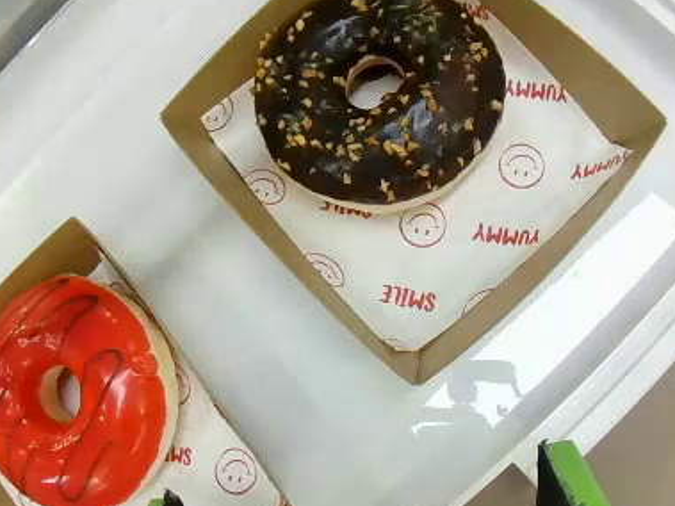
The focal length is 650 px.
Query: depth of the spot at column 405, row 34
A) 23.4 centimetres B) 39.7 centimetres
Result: A
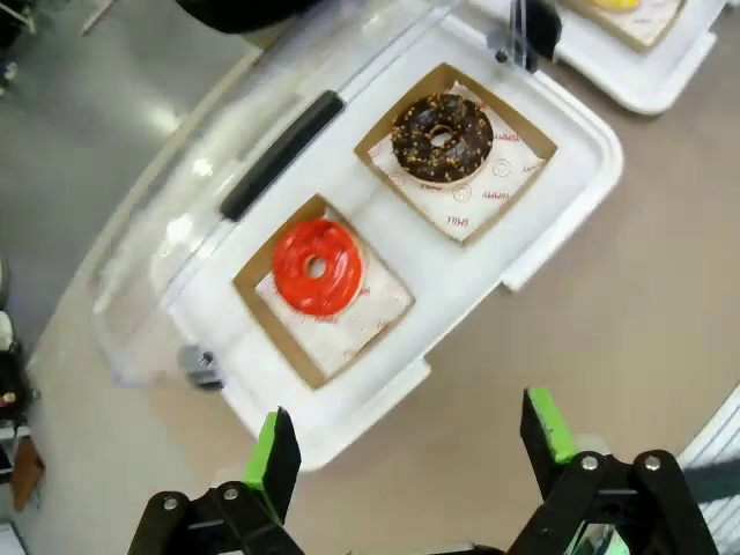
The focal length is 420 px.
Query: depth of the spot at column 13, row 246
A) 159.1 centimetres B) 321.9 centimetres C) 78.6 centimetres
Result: A
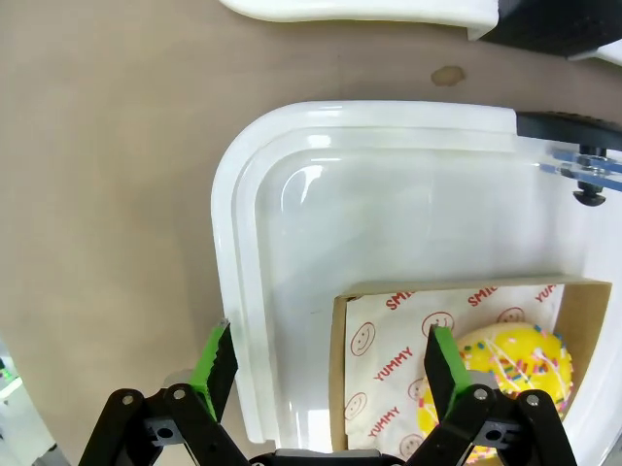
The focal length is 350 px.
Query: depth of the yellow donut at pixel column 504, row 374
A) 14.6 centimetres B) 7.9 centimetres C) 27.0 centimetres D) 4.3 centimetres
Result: A
